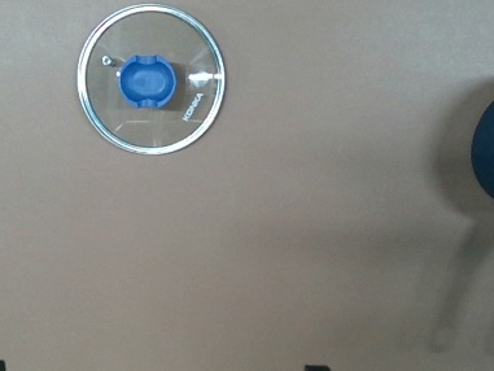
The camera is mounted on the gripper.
(1) How wide is the blue knob, for grasping purposes in cm? No need to be exact. Answer in a sentence.
Solution: It measures about 6 centimeters.
(2) I'd like the distance from the camera to the blue knob. Measure in cm. No need to be exact. Tell me briefly.
Solution: Roughly 54 centimeters from the viewpoint.
